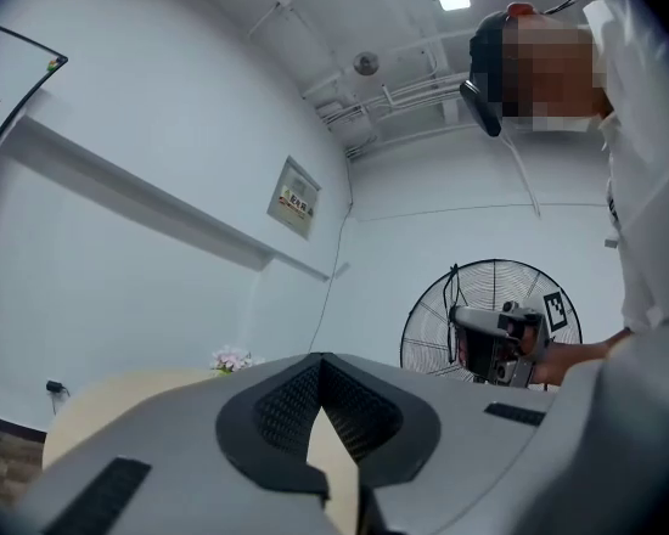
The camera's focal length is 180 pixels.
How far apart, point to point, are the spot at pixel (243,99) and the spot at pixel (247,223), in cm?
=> Roughly 89.8 centimeters.
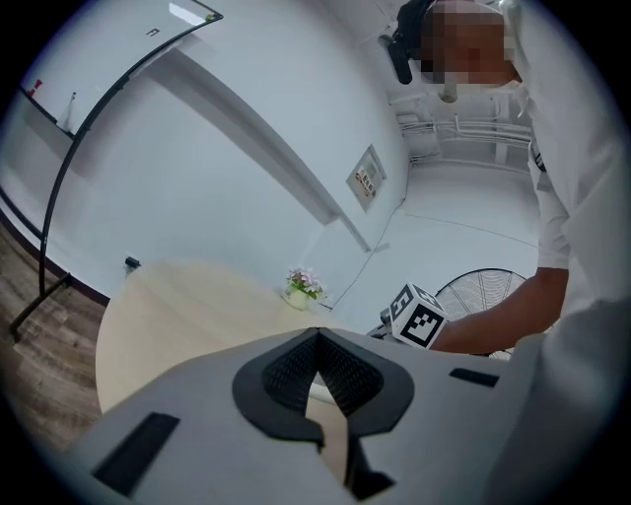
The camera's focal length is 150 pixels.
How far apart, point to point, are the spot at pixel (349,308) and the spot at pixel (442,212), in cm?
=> Roughly 150.9 centimeters.
